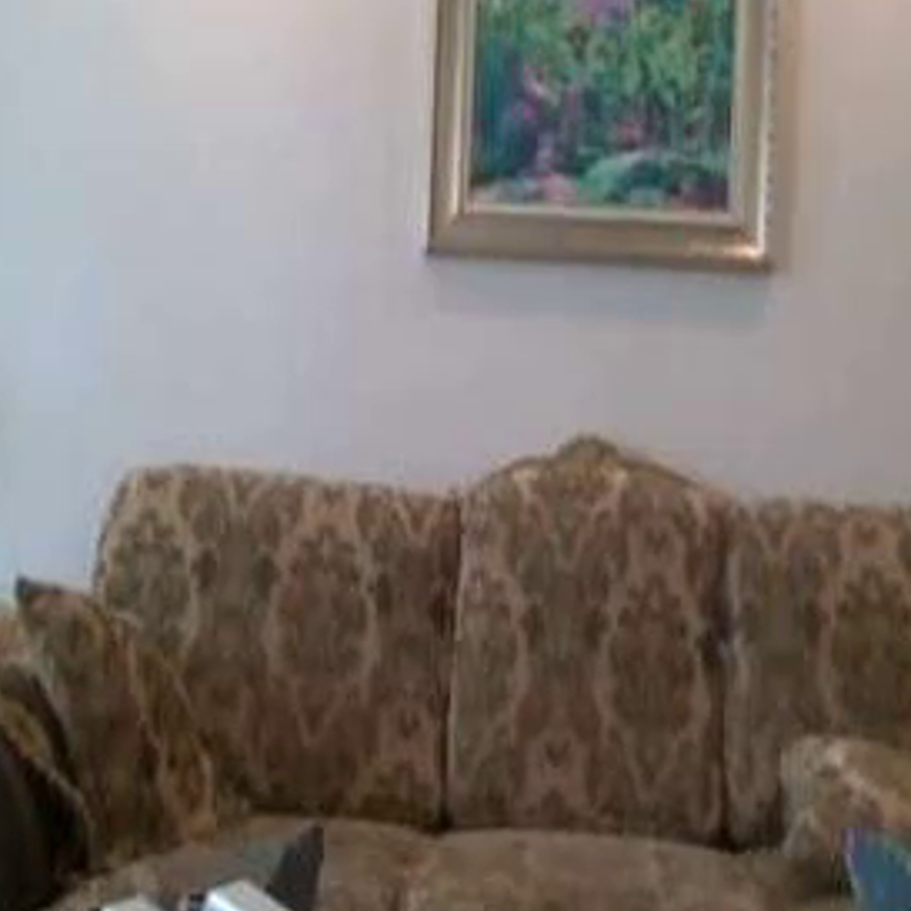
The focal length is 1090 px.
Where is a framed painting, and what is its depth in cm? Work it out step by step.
Pixel: (609, 75)
Edges: (436, 70), (779, 82)
Apparent size = sqrt((779 - 436)**2 + (82 - 70)**2) = 343 px
Real size ~ 78.5 cm
Distance = focal length * real size / apparent size = 1090 * 78.5 / 343 = 249.5 cm
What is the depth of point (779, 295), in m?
2.463
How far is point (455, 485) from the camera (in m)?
2.468
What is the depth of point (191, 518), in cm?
221.2
